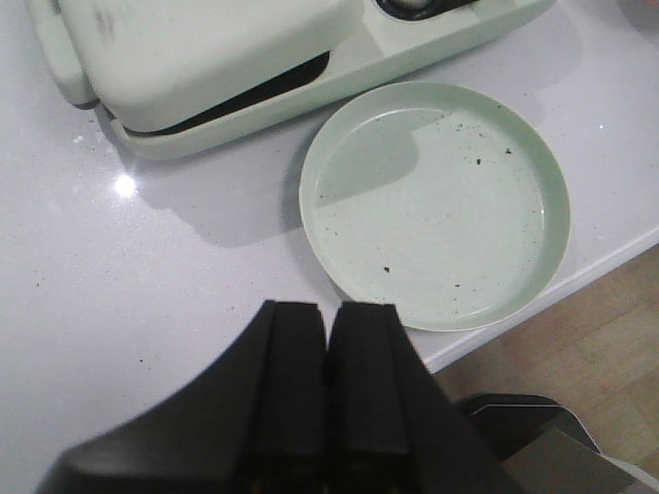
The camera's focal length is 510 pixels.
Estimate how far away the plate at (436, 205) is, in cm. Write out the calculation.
Physical size ≈ 18.7 cm
Edge pixels: (312, 142), (557, 267)
Apparent size = sqrt((557 - 312)^2 + (267 - 142)^2) = 275 px
Depth = focal length * physical size / apparent size = 510 * 18.7 / 275 = 34.7 cm
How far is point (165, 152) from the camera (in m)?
0.32
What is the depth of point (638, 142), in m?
0.40
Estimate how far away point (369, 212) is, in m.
0.36
